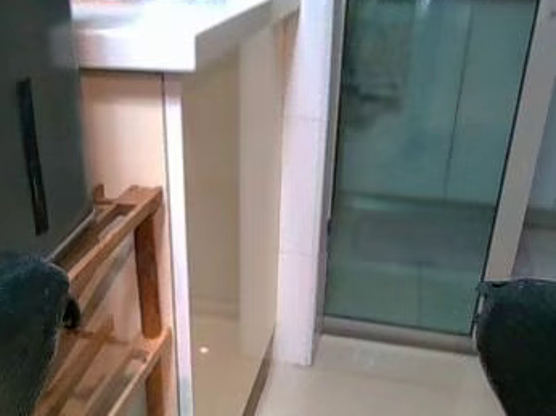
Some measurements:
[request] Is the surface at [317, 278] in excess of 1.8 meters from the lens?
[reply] no
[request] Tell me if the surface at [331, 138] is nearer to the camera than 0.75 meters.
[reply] no
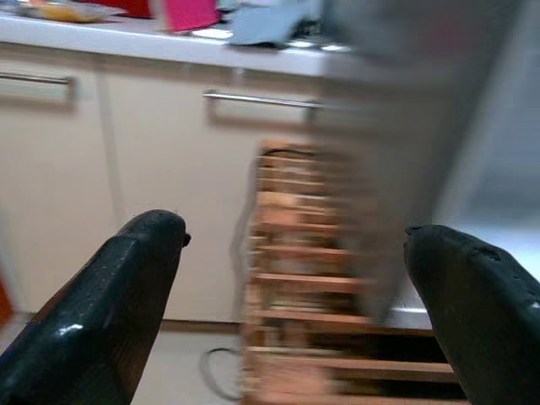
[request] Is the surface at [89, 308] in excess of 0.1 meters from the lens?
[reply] no
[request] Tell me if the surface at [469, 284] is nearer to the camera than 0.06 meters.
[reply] no
